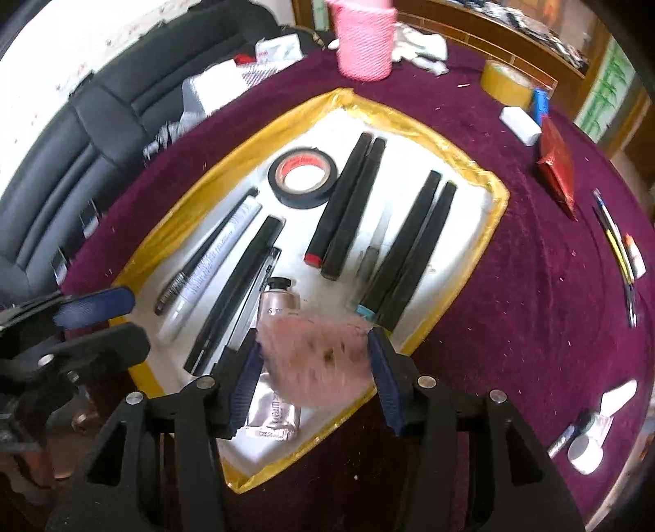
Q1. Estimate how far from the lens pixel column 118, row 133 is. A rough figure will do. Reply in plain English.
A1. It's 64 centimeters away.

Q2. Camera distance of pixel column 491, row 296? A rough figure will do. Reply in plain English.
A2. Approximately 17 centimeters.

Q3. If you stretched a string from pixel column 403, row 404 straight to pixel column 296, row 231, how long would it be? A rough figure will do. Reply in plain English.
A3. Looks like 16 centimeters.

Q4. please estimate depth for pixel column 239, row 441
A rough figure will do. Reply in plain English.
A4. Its depth is about 15 centimeters.

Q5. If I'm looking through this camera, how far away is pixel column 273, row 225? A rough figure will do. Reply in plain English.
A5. Roughly 20 centimeters from the viewpoint.

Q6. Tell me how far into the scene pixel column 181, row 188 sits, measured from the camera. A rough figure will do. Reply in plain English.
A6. 24 centimeters from the camera.

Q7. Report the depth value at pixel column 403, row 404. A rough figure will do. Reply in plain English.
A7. It's roughly 7 centimeters from the lens.

